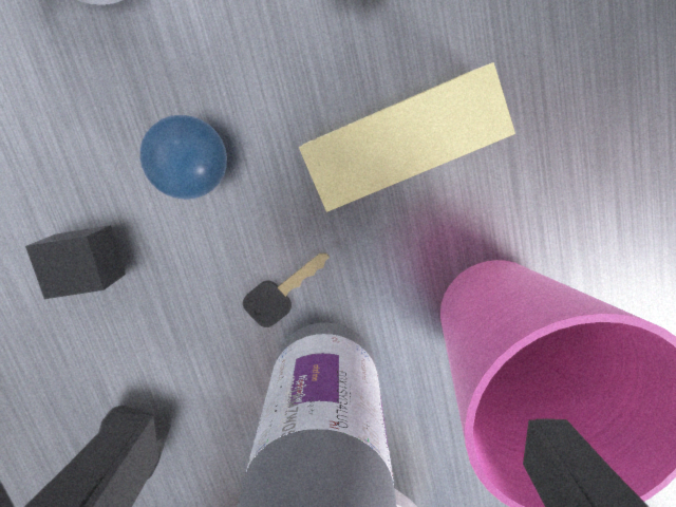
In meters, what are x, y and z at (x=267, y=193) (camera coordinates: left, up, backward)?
(0.038, 0.032, -0.247)

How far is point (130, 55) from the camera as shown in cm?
22.8

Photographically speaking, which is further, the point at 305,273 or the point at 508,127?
the point at 305,273

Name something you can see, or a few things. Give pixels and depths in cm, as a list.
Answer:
- key (277, 296): 25.9 cm
- cup (557, 377): 23.6 cm
- bottle (321, 427): 17.6 cm
- ball (183, 156): 20.3 cm
- block (409, 137): 20.7 cm

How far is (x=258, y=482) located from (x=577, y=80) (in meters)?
0.233

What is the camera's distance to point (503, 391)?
24.1cm

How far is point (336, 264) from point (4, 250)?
0.605 feet

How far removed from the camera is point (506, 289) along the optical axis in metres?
0.201

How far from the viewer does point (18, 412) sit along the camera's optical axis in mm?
285

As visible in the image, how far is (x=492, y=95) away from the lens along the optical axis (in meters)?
0.202

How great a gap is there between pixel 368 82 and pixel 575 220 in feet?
0.438

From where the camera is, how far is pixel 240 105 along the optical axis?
23.4cm

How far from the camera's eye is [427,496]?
30.2 centimetres

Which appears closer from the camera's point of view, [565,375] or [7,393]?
[565,375]

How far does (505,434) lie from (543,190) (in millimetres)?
126

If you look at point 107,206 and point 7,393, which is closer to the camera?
point 107,206

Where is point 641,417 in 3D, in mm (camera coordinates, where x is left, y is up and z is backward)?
(-125, -67, -189)

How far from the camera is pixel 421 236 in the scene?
9.95 inches
